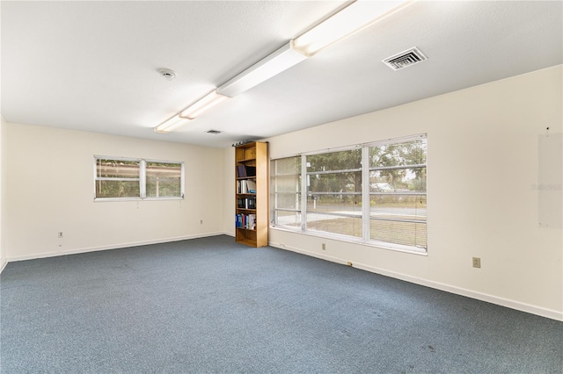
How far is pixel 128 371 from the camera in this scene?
1.79m

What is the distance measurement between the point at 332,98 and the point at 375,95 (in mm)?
533

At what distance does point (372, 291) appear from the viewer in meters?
3.17

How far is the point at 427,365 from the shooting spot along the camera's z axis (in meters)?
1.85

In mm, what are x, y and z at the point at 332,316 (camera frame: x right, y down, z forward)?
(516, 1324, 2562)

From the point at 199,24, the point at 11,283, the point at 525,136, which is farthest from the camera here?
the point at 11,283

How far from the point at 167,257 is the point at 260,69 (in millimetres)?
4023

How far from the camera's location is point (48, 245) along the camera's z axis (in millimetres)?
4879

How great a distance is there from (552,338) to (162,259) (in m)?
5.23

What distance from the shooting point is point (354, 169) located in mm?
4336

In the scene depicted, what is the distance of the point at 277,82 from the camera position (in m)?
2.82

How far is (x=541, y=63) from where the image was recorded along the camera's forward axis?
2.44 metres

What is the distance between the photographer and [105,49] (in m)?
2.17

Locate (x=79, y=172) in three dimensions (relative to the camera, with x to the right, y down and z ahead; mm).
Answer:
(-4191, -301, 5215)

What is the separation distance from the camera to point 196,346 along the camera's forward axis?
2.08 meters

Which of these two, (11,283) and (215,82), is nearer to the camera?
(215,82)

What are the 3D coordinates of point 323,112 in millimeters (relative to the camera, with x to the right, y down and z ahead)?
(667, -1186, 4008)

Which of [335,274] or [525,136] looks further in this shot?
[335,274]

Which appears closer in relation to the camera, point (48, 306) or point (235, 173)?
point (48, 306)

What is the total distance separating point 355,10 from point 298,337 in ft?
8.39

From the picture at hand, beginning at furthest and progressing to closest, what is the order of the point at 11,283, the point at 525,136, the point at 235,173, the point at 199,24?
the point at 235,173, the point at 11,283, the point at 525,136, the point at 199,24

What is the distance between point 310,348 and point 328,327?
37cm

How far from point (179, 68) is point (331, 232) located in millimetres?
3613
